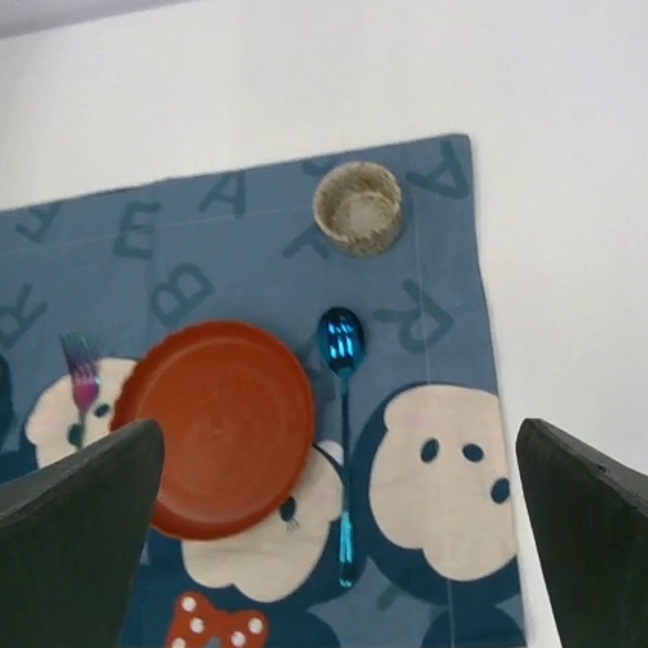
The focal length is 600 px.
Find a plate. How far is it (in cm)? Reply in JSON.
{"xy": [225, 390], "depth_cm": 49.2}
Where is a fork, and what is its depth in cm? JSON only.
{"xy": [76, 349], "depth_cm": 53.9}
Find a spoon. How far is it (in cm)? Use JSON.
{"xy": [341, 338], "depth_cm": 46.2}
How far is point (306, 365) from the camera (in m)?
0.49
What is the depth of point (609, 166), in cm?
48.2
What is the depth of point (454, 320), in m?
0.47
